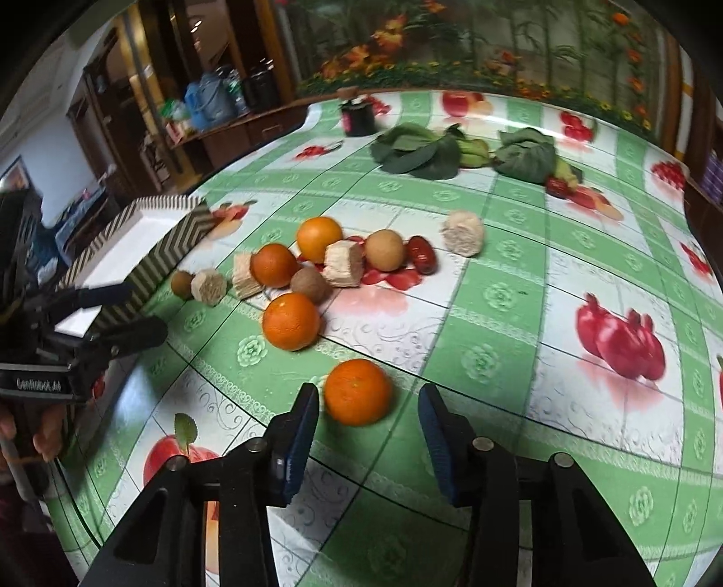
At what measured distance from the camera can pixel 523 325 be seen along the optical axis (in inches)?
5.66

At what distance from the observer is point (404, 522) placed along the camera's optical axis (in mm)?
95

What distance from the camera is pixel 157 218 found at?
1.050ft

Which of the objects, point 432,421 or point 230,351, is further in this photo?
point 230,351

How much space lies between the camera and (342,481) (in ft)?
0.362

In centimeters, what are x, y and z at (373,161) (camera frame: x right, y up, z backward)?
(1.3, 19.9, -30.7)

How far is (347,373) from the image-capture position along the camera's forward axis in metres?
0.118

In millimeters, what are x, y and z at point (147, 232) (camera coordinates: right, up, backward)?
(-315, 130, -300)

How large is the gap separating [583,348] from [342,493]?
15.4cm

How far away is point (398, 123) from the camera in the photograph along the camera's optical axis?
1.332ft

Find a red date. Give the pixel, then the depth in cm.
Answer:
[421,256], 16.6 cm

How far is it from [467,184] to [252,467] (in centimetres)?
28.8

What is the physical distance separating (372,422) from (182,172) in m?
2.409

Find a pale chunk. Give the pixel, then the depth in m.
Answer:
[461,228], 0.162 m

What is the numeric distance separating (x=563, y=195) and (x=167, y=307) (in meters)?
0.403

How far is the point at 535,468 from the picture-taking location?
0.206 feet

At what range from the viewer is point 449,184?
0.811ft

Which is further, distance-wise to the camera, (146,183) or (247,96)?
(146,183)

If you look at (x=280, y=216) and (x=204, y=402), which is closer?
(x=204, y=402)
